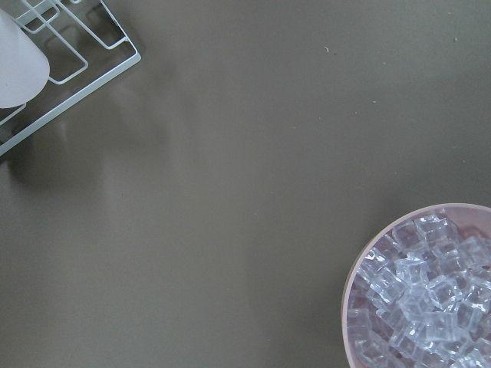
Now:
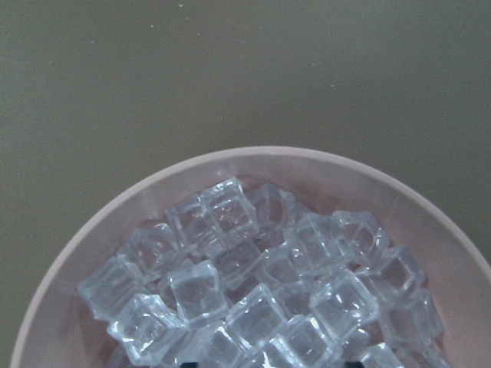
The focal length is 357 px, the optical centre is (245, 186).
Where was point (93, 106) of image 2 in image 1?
[317, 159]
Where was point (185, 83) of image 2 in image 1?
[373, 151]
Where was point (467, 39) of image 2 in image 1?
out of view
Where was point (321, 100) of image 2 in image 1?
[455, 169]
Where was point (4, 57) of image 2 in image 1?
[264, 123]
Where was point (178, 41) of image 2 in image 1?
[370, 125]
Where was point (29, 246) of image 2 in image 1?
[275, 238]
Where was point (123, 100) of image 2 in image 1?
[335, 157]
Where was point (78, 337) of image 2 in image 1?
[355, 286]
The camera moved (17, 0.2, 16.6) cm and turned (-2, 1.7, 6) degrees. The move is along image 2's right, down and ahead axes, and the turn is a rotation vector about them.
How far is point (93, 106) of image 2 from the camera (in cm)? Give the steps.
Match in image 1: (317, 159)
Lens distortion: small
Without the rotation = (317, 159) rotated by (2, -1.7, -6) degrees = (302, 140)
Disparity in x = 302 − 93 = 209 px
Pixels from centre = 302 − 245 = 57 px
Depth = (focal length × move right − pixels from centre × move ahead) / disparity = (357 × 17 − 57 × 16.6) / 209 = (6069 − 946.2) / 209 = 5122.8 / 209 = 24.5 cm
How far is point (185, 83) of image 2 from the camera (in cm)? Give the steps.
Match in image 1: (373, 151)
Lens distortion: small
Without the rotation = (373, 151) rotated by (2, -1.7, -6) degrees = (357, 126)
Disparity in x = 357 − 185 = 172 px
Pixels from centre = 357 − 245 = 112 px
Depth = (focal length × move right − pixels from centre × move ahead) / disparity = (357 × 17 − 112 × 16.6) / 172 = (6069 − 1859.2) / 172 = 4209.8 / 172 = 24.5 cm
